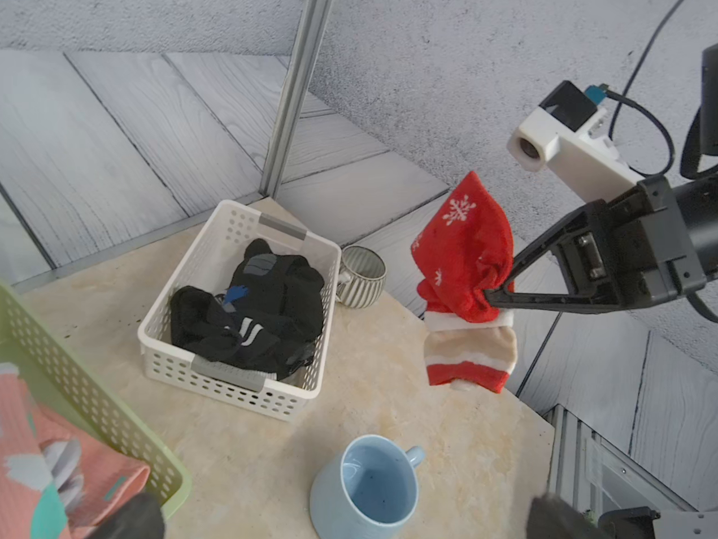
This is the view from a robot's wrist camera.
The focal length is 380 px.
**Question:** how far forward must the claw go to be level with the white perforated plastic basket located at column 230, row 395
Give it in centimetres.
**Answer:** The white perforated plastic basket is 29.1 cm ahead.

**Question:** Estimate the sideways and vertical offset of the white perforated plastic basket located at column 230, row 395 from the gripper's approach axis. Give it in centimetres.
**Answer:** It's 12.4 cm to the left and 22.4 cm down.

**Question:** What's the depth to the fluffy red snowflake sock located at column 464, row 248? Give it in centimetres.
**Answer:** 27.0 cm.

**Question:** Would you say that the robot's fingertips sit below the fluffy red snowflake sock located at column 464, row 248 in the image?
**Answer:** Yes.

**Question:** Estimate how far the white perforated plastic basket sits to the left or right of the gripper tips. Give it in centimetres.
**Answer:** It's 12.4 cm to the left.

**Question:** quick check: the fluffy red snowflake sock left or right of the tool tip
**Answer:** Pretty sure it's right.

